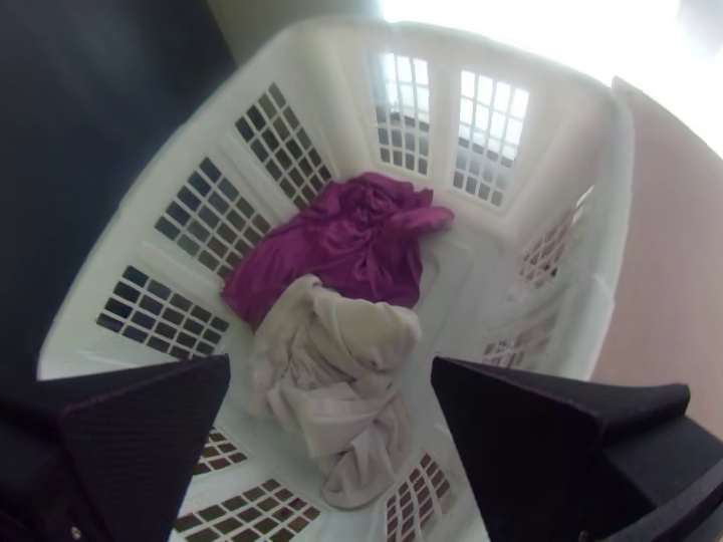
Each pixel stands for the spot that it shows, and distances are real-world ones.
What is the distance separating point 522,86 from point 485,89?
45 mm

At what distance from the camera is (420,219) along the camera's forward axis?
435mm

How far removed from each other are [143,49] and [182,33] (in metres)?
0.122

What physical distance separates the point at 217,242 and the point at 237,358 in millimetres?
155

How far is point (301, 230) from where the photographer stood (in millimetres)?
441

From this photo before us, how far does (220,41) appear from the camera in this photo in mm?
759

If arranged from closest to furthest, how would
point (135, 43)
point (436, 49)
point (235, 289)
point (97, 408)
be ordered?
point (97, 408)
point (436, 49)
point (235, 289)
point (135, 43)

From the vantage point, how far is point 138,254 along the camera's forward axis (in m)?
0.312

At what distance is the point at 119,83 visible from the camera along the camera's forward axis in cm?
58.2

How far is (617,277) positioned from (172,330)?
17.45 inches

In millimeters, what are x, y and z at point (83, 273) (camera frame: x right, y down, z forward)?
(-279, 1, 268)

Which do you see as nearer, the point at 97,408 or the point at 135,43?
the point at 97,408

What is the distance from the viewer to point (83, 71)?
491 millimetres

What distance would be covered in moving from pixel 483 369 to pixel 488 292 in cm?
36.9

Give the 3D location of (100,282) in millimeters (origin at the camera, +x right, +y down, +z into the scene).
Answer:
(-267, 11, 284)

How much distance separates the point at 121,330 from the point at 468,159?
18.29 inches

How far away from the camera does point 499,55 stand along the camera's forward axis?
281mm

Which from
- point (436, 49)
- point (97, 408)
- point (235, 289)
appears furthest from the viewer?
point (235, 289)

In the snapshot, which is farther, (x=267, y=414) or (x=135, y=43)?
(x=135, y=43)

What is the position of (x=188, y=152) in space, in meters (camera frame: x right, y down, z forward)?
(-0.183, -0.130, 0.324)

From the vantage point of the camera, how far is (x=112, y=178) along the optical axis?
2.156 feet

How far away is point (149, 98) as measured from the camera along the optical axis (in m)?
0.664
